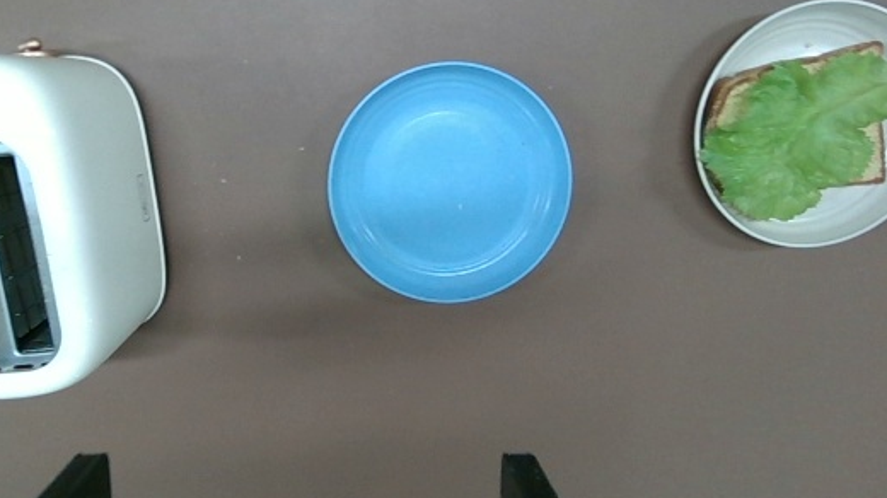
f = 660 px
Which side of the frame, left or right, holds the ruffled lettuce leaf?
Right.
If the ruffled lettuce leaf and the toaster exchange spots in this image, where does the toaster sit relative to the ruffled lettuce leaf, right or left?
Right.
